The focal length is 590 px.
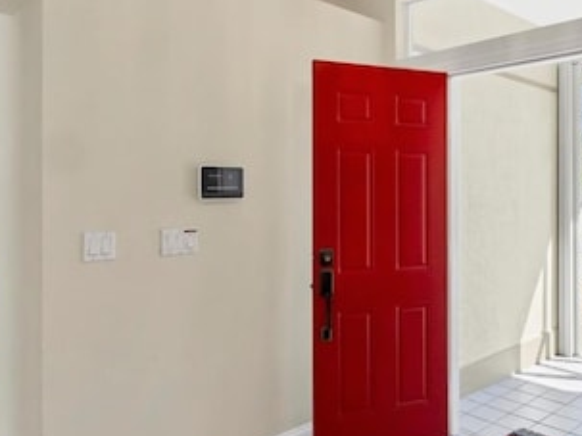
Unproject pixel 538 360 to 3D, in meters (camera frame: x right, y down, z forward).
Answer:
(2.14, 1.23, 4.87)

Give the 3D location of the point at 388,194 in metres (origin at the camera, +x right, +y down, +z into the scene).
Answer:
(0.55, -0.13, 3.18)

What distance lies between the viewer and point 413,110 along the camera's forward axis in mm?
3224

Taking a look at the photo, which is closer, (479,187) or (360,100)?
(360,100)

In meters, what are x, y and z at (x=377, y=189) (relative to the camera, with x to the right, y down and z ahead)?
(0.48, -0.16, 3.16)

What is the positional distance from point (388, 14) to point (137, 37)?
5.33ft

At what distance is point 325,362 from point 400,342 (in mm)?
456

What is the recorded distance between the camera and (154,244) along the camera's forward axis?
2762 mm

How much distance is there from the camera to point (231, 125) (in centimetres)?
298

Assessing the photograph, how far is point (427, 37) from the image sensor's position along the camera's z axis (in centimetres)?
347

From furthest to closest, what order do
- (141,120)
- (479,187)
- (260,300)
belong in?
(479,187)
(260,300)
(141,120)

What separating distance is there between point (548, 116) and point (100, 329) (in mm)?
4025

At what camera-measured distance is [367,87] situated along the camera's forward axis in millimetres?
3103

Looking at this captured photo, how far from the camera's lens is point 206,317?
2959 mm

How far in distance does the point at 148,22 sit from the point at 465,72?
5.55 feet

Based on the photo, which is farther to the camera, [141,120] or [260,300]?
[260,300]

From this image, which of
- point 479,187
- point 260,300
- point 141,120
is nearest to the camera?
point 141,120

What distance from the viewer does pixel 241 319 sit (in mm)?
3091

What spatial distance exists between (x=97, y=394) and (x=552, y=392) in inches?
125

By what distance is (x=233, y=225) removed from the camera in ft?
9.97

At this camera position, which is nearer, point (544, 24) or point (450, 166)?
point (544, 24)

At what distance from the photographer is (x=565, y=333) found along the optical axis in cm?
499

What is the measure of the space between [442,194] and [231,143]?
4.06 ft
